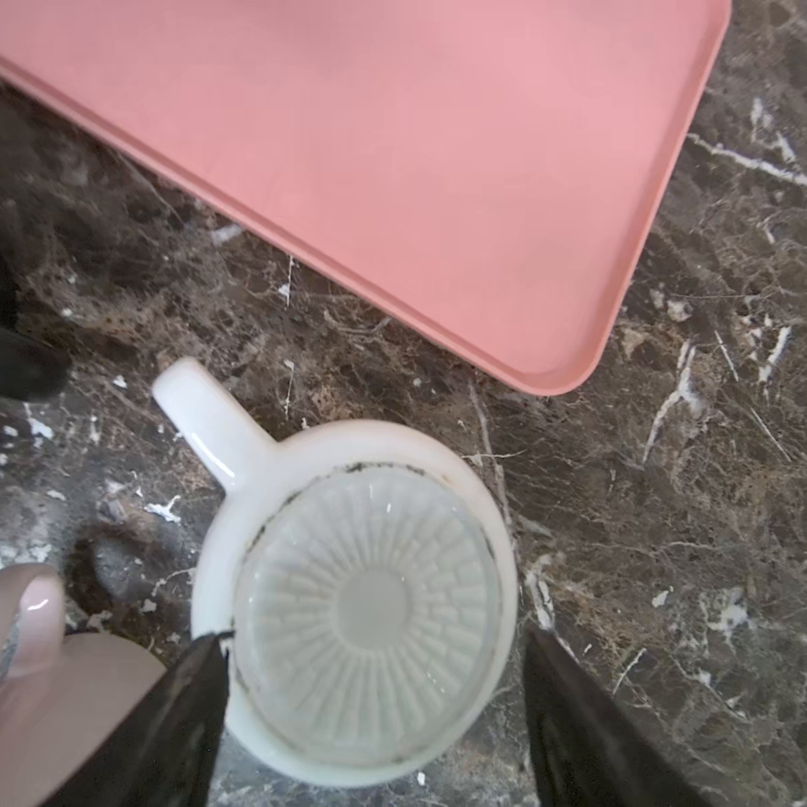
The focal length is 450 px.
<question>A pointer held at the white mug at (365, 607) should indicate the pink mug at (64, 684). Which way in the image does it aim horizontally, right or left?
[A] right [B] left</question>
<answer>B</answer>
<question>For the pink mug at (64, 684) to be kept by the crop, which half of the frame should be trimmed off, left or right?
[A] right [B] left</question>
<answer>A</answer>
